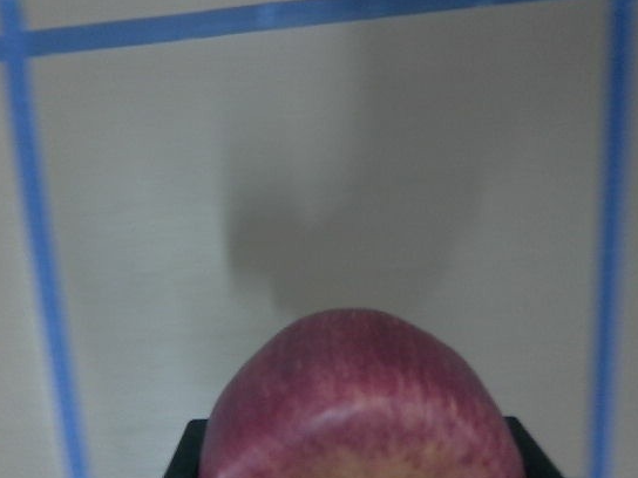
Pixel (484, 370) is at a depth of 250 mm.
From where the picture was taken, pixel (217, 360) is about 243 mm away.
Along the camera's viewing axis, pixel (26, 89) is 218 mm out.
Relative to the camera, pixel (399, 425) sits at a depth of 116 mm.
Of the two, pixel (581, 335) and pixel (313, 462), the farther is pixel (581, 335).
Looking through the camera, pixel (379, 219) is about 235 mm away.
The distance separating pixel (217, 360) and pixel (379, 219) is roughly 96 mm.
